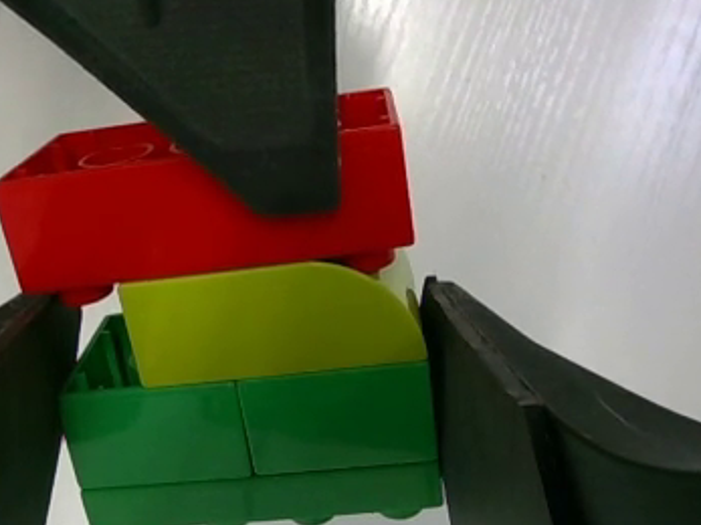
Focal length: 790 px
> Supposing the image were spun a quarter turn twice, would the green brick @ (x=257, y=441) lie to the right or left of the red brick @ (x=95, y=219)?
left
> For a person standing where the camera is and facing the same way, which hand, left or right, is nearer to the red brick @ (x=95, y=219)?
left
